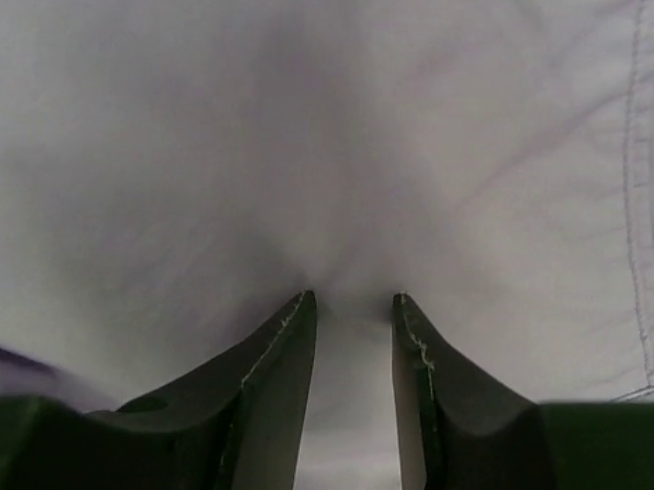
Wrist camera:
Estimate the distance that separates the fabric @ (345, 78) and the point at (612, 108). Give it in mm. About 72 mm, straight-line.
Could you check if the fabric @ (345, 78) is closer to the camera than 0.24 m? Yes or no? Yes.
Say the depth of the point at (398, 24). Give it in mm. 121 mm.
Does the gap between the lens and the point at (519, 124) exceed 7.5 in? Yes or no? No.
